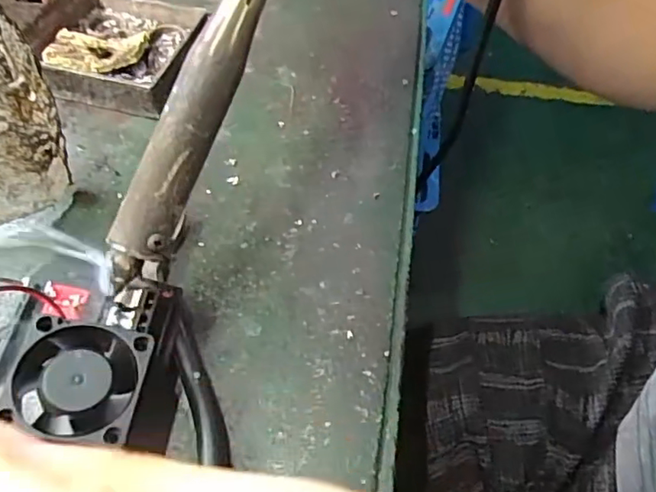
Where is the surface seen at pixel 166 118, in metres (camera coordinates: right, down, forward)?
(-0.055, -0.044, 0.199)

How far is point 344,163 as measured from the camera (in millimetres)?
303

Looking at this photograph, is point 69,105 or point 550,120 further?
point 550,120

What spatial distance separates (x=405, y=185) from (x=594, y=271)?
103.5 cm

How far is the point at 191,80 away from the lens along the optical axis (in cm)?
19.7

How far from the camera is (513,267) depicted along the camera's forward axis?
1219 millimetres

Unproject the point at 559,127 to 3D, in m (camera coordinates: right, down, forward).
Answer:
(0.469, -0.240, 1.144)

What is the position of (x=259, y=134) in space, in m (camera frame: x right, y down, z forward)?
(-0.037, -0.061, 0.313)

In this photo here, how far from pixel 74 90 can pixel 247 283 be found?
15.1 centimetres

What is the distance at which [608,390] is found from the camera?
340 mm

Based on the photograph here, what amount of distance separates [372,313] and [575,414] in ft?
0.568

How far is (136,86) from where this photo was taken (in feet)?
0.985

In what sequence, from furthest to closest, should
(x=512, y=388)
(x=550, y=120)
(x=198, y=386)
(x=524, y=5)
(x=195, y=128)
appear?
(x=550, y=120)
(x=512, y=388)
(x=524, y=5)
(x=198, y=386)
(x=195, y=128)

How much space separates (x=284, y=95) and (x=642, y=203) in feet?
3.498

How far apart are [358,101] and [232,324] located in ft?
0.513

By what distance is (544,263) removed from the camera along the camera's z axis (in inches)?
47.61

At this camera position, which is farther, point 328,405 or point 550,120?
point 550,120

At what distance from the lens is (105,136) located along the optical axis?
30.7 centimetres

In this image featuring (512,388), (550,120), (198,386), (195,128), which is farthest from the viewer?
(550,120)

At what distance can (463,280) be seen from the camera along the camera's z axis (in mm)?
1223

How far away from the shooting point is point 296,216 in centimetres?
28.1

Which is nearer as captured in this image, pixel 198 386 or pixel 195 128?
pixel 195 128

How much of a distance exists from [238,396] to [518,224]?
107.9 centimetres
